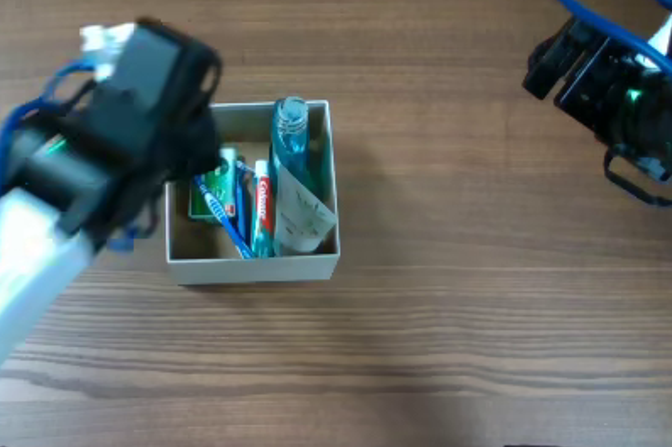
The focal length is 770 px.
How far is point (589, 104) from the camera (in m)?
0.57
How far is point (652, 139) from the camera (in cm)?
50.0
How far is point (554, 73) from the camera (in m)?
0.59
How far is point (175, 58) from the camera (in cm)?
49.5
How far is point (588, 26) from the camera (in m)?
0.57
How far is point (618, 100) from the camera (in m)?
0.54
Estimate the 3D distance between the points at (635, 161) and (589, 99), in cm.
6.5
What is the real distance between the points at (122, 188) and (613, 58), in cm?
36.8
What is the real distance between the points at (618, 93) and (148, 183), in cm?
33.7
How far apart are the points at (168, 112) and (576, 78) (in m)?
0.30
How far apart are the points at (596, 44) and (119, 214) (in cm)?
36.8
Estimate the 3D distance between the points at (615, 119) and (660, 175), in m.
0.10
